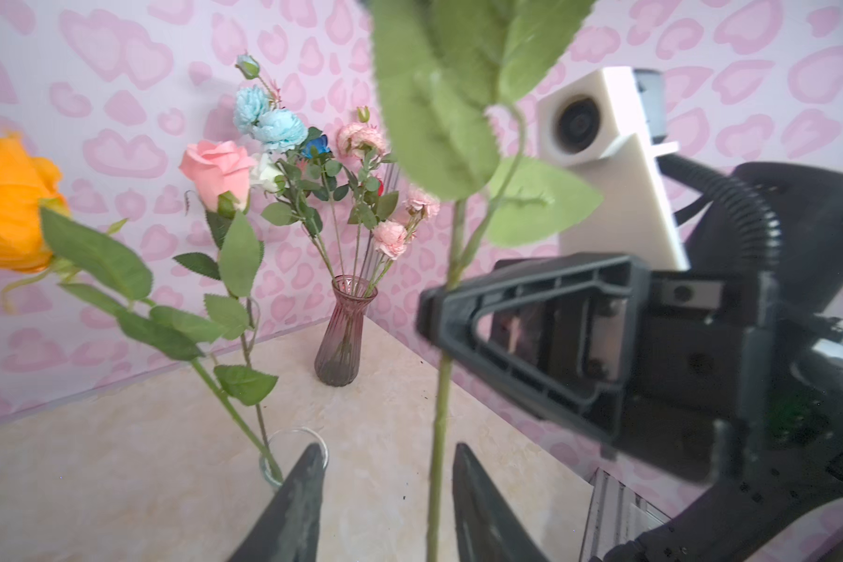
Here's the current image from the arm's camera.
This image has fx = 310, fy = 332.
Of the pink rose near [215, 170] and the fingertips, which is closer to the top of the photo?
the pink rose near [215, 170]
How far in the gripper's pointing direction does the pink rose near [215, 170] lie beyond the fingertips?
approx. 207 millimeters
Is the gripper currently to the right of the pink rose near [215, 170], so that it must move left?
yes
